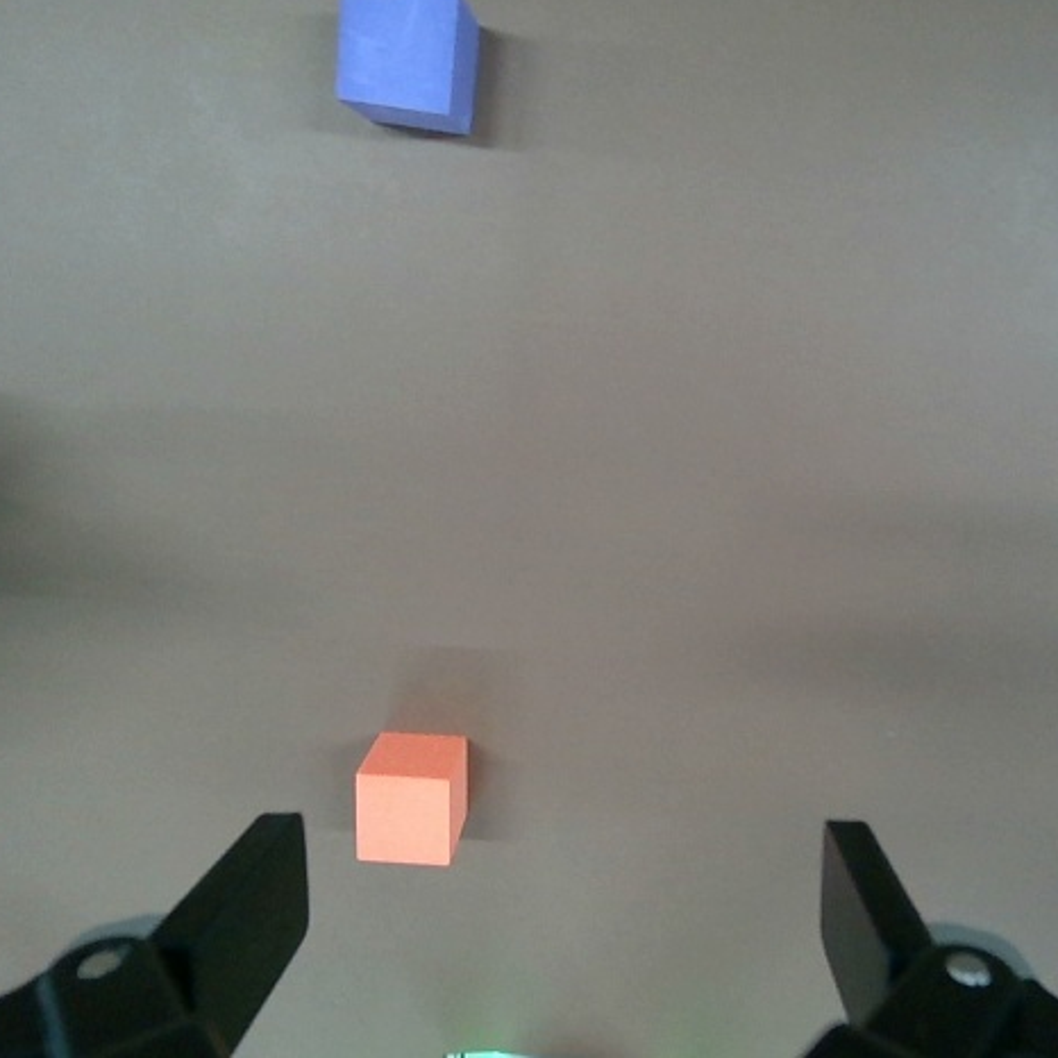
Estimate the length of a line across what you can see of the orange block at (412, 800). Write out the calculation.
Actual size ~ 8.3 cm
Opposite edges: (412, 734), (412, 863)
Size in the image = 863 - 734 = 129 px
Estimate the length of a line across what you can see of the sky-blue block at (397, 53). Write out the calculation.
Actual size ~ 7.6 cm
Opposite edges: (338, 48), (478, 61)
Size in the image = sqrt((478 - 338)**2 + (61 - 48)**2) = 141 px
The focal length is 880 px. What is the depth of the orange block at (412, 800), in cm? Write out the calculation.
Depth = focal length * actual size / size in the image = 880 * 8.3 / 129 = 56.6 cm
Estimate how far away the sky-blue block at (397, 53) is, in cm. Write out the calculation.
Depth = focal length * actual size / size in the image = 880 * 7.6 / 141 = 47.4 cm
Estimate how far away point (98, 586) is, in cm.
58.2
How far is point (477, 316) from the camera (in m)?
0.539
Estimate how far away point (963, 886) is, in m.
0.639
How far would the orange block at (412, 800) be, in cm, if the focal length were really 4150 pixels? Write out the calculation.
Depth = focal length * actual size / size in the image = 4150 * 8.3 / 129 = 267.0 cm
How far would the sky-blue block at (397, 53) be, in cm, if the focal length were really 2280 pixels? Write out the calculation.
Depth = focal length * actual size / size in the image = 2280 * 7.6 / 141 = 122.9 cm
